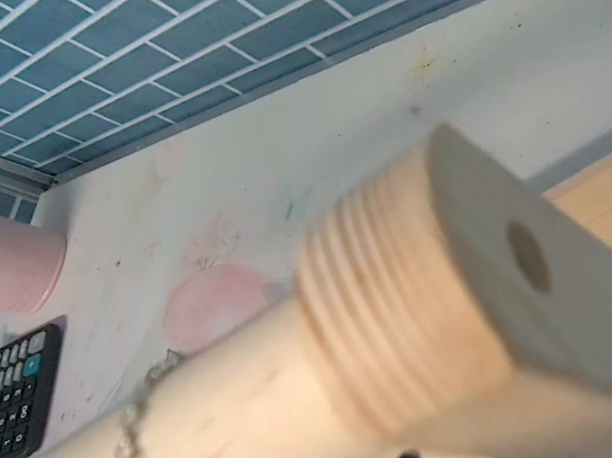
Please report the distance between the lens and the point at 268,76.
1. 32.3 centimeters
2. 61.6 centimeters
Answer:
2
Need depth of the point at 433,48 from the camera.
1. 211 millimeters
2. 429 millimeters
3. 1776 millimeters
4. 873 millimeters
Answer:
2
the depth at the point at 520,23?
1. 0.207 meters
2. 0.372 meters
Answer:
2
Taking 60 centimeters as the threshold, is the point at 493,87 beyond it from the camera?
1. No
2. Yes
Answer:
1
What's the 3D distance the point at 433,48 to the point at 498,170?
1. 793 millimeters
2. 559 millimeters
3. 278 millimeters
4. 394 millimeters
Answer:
4
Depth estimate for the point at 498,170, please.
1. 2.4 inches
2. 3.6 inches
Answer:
1
